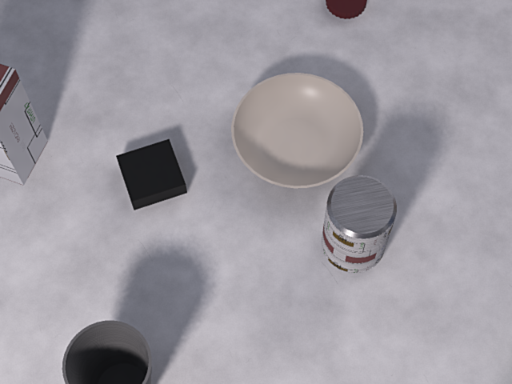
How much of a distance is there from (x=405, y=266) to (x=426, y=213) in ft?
0.24

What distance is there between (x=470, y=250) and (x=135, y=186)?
15.60 inches

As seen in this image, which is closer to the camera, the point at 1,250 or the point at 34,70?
the point at 1,250

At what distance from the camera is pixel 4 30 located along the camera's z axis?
1.19m

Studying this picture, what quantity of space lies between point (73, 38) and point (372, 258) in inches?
19.34

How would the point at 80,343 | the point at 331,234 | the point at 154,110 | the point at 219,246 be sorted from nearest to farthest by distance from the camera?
the point at 80,343, the point at 331,234, the point at 219,246, the point at 154,110

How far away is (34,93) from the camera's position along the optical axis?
1.15 m

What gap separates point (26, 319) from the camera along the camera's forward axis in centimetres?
102.2

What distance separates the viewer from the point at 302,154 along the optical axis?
1104mm

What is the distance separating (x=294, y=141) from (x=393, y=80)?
0.511ft

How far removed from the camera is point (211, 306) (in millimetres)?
1026

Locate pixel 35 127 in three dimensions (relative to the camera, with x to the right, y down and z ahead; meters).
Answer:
(-0.260, -0.076, 1.071)

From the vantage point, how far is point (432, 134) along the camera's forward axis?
44.06 inches

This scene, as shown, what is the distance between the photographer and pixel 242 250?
3.463 ft

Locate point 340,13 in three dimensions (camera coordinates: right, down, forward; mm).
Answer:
(110, -233, 1185)

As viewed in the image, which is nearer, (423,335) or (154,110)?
(423,335)

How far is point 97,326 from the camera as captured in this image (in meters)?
0.91
